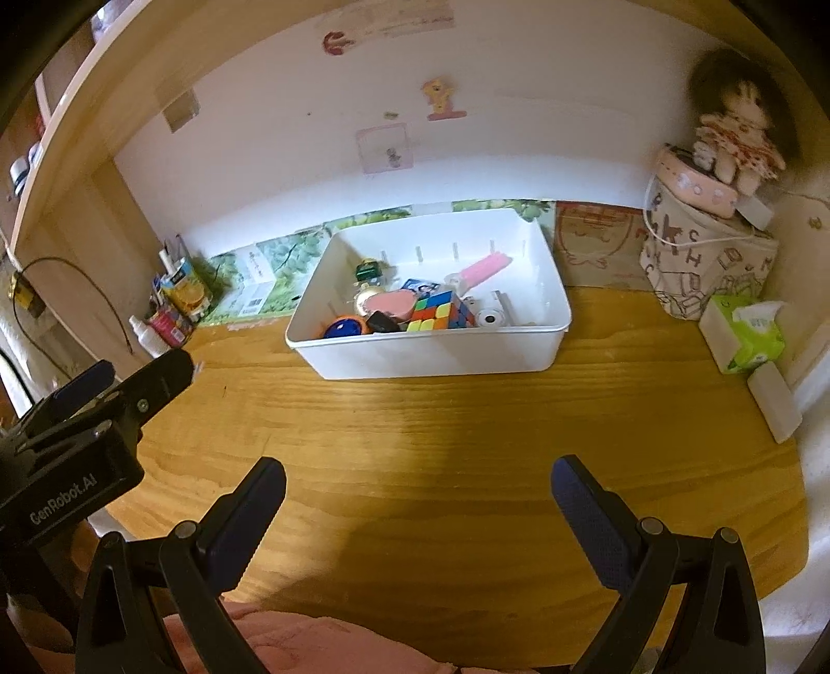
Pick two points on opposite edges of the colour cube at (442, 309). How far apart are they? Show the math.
Actual size: about 6.5 cm
Edge pixels: (413, 312), (469, 308)
Size in the image = sqrt((469 - 413)^2 + (312 - 308)^2) = 56 px
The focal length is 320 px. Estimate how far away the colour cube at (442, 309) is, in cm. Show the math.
Depth = focal length * actual size / size in the image = 320 * 6.5 / 56 = 37.1 cm
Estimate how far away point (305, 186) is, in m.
0.423
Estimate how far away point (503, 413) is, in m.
0.332
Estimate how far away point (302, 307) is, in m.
0.379
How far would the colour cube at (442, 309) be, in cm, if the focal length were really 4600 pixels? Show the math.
Depth = focal length * actual size / size in the image = 4600 * 6.5 / 56 = 533.9 cm
